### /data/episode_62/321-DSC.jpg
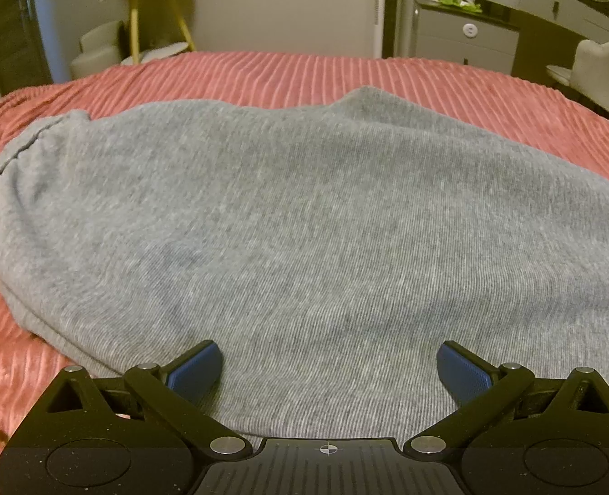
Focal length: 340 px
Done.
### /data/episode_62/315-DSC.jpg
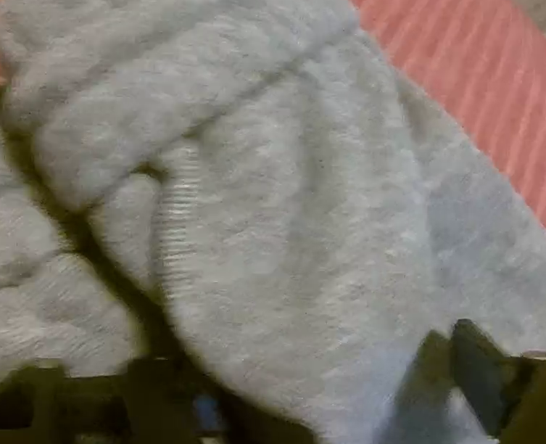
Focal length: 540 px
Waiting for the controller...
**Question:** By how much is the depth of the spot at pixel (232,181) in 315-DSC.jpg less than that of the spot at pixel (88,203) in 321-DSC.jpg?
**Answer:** 7.6 centimeters

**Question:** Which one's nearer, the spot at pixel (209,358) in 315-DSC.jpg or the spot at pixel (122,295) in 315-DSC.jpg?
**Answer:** the spot at pixel (209,358) in 315-DSC.jpg

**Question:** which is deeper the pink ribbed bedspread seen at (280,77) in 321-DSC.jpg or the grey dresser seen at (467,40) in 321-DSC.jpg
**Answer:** the grey dresser

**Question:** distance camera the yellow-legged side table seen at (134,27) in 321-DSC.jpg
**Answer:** 122.7 centimeters

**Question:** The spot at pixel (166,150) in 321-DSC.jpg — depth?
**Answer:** 22.4 centimeters

